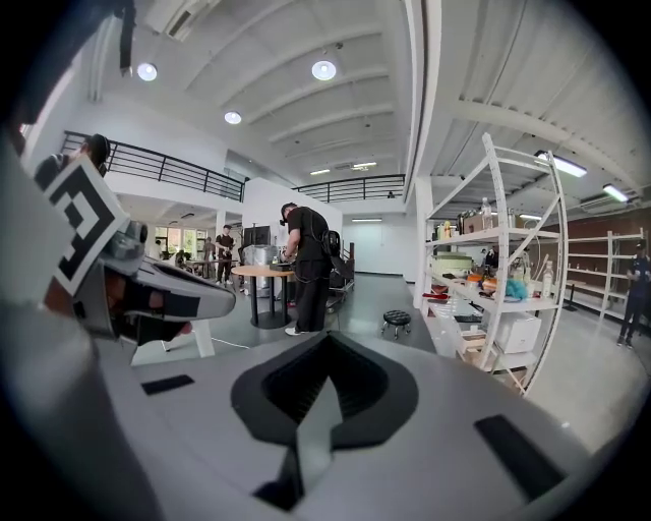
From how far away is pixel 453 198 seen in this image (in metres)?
1.166

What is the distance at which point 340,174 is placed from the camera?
737.7 centimetres

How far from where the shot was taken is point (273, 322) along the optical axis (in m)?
1.940

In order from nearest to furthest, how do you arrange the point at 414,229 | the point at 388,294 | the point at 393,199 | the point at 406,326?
1. the point at 406,326
2. the point at 388,294
3. the point at 393,199
4. the point at 414,229

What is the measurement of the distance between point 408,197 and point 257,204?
4574 mm

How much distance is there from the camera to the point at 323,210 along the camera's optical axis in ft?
12.391

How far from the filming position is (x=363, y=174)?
6950 millimetres

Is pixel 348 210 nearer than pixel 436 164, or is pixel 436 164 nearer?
pixel 436 164

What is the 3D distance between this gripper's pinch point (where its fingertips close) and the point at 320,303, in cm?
158.0

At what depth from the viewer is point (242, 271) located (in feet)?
5.524

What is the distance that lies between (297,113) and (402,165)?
4.435 meters

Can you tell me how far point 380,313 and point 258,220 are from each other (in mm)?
4431

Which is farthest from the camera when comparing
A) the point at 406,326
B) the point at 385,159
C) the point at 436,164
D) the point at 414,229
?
the point at 385,159

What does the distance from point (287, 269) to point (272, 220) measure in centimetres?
316.8

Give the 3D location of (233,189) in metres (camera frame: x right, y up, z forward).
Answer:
(-3.598, 2.565, 5.152)

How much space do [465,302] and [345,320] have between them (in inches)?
67.10

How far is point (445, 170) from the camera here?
219.0 centimetres

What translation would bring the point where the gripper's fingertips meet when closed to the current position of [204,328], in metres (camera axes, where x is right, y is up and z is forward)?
(-0.489, -0.240, 0.391)

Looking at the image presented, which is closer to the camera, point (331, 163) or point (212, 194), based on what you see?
point (212, 194)

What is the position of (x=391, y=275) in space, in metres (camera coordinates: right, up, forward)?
(2.439, -0.722, 5.565)

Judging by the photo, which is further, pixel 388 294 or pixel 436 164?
pixel 388 294

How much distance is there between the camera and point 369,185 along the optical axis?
198.96 inches

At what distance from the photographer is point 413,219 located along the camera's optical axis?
503.3 centimetres

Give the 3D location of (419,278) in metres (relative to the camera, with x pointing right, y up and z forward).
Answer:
(1.545, -0.368, 2.328)

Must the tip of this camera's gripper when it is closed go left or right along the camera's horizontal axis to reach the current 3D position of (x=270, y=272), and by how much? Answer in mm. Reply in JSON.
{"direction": "left", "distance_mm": 626}

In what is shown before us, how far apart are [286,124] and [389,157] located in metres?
4.603

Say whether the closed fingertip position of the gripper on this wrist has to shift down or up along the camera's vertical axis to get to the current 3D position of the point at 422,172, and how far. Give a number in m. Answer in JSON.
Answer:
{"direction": "up", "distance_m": 1.390}
